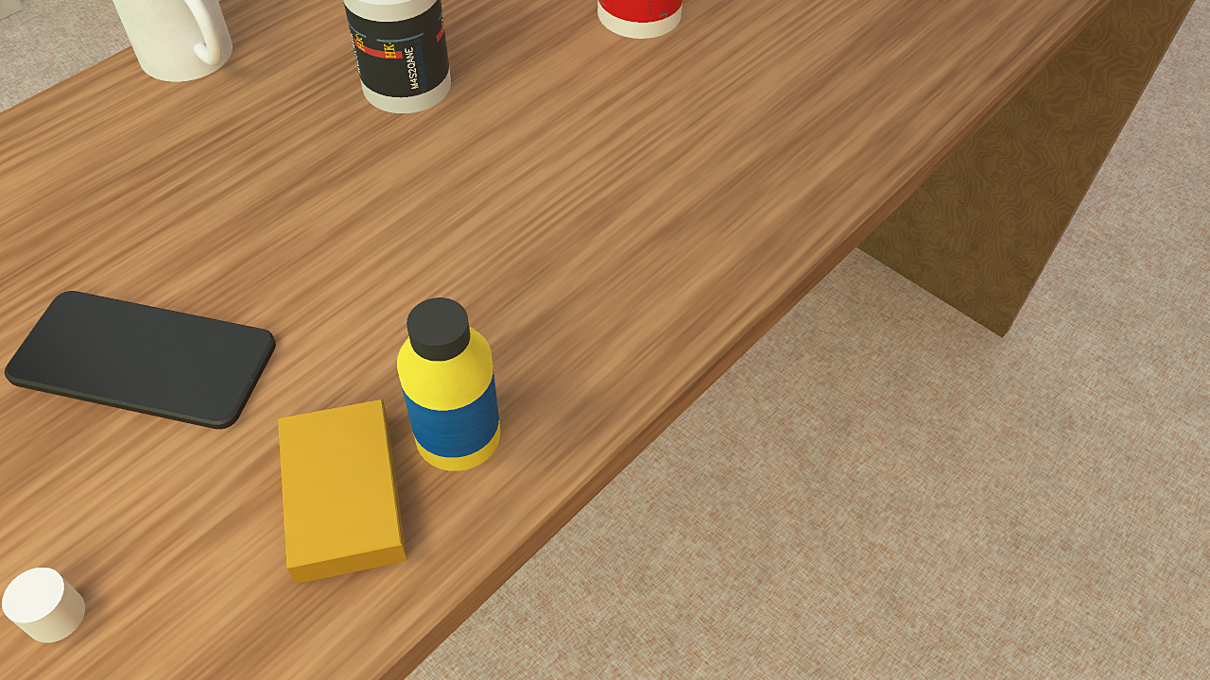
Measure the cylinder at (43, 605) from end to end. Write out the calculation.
Real size ≈ 3.8 cm
Opposite edges: (16, 578), (71, 633)
Size in pixels = √((71 - 16)² + (633 - 578)²) = 78 px
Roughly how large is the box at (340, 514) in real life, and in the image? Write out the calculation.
Real size ≈ 9.3 cm
Opposite edges: (326, 410), (348, 573)
Size in pixels = √((348 - 326)² + (573 - 410)²) = 164 px
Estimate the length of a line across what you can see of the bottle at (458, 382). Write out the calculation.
Real size ≈ 4.6 cm
Opposite edges: (403, 390), (493, 378)
Size in pixels = √((493 - 403)² + (390 - 378)²) = 91 px
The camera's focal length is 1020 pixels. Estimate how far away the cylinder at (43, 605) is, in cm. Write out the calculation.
Distance = focal length · real size / size in pixels = 1020 · 3.8 / 78 = 49.7 cm
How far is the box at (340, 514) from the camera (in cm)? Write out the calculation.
Distance = focal length · real size / size in pixels = 1020 · 9.3 / 164 = 57.8 cm
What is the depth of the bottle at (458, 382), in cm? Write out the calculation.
Distance = focal length · real size / size in pixels = 1020 · 4.6 / 91 = 51.6 cm
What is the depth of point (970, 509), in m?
1.50
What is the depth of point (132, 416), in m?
0.59
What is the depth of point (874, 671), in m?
1.35
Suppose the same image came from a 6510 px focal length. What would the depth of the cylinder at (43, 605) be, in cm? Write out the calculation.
Distance = focal length · real size / size in pixels = 6510 · 3.8 / 78 = 317.2 cm
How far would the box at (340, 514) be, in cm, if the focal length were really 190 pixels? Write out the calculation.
Distance = focal length · real size / size in pixels = 190 · 9.3 / 164 = 10.8 cm
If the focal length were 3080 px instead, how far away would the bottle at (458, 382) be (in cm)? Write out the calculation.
Distance = focal length · real size / size in pixels = 3080 · 4.6 / 91 = 155.7 cm
